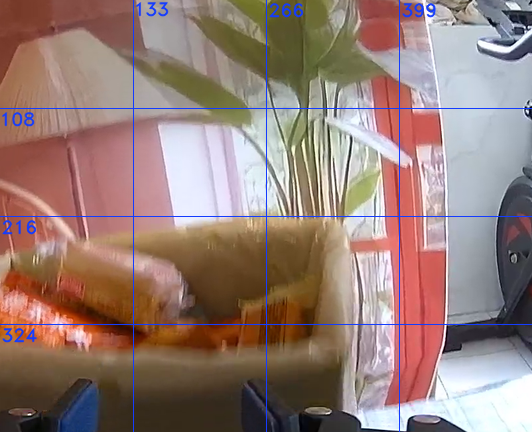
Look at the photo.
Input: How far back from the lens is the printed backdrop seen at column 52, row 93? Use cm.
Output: It's roughly 52.6 cm from the lens.
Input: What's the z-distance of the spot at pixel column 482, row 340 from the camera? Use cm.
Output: Approximately 151.0 cm.
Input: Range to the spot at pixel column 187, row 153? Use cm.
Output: About 58.7 cm.
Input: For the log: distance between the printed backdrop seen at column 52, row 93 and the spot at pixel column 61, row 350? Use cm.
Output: roughly 42.0 cm
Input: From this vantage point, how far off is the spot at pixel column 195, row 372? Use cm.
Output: 18.2 cm or so.
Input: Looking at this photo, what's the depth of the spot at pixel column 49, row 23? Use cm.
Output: 50.9 cm, roughly.
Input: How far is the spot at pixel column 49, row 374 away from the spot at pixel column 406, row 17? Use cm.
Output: Best guess: 62.7 cm.
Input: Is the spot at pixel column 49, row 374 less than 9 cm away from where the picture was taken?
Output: no
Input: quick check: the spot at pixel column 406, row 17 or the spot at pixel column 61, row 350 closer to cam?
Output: The spot at pixel column 61, row 350 is nearer the lens.
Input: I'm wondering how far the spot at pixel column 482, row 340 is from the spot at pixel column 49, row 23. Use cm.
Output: Approximately 152.7 cm.
